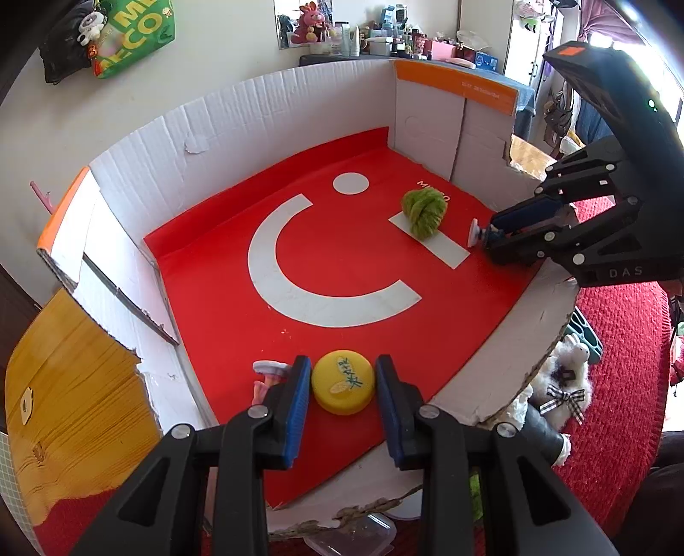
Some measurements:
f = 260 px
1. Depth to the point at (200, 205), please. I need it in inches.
6.9
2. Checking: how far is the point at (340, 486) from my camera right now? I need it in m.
0.089
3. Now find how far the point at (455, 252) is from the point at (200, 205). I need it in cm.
19.3
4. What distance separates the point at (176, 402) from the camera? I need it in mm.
99
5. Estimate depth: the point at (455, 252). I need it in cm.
16.8
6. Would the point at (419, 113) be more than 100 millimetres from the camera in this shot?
yes
